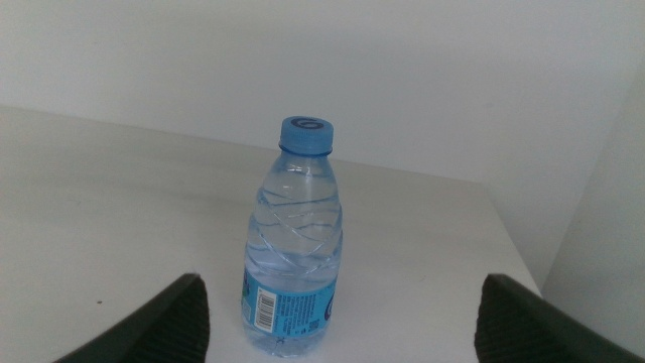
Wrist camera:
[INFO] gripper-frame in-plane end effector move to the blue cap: 1.6 cm to the left, 0.5 cm up
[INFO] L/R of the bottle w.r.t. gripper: left
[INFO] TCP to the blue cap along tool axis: 16.0 cm
